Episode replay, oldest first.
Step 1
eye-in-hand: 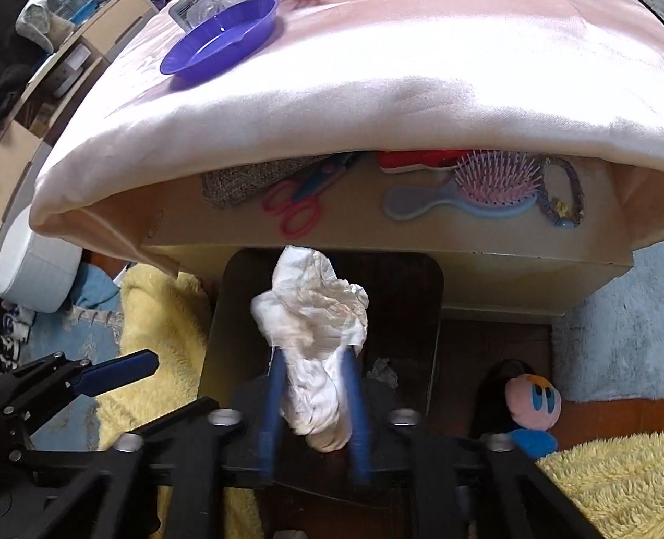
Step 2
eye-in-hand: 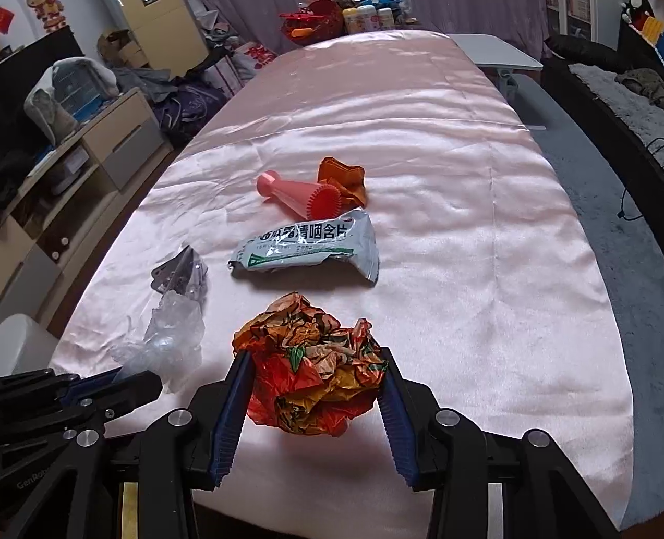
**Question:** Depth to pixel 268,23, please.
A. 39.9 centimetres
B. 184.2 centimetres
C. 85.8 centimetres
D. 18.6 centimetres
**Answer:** B

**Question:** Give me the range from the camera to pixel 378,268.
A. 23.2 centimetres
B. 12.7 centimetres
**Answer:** A

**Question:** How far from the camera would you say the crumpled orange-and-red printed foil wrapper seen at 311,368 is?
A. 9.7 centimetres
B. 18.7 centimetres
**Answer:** A

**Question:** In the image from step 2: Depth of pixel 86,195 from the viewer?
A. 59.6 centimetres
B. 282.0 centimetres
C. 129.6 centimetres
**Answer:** C

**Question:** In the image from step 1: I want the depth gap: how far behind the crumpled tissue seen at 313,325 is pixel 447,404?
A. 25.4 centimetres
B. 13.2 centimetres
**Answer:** A

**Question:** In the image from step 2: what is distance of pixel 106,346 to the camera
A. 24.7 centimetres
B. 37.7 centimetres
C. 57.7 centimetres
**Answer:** A

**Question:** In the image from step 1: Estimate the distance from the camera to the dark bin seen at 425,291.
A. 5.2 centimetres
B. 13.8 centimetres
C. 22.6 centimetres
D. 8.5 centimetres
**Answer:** C

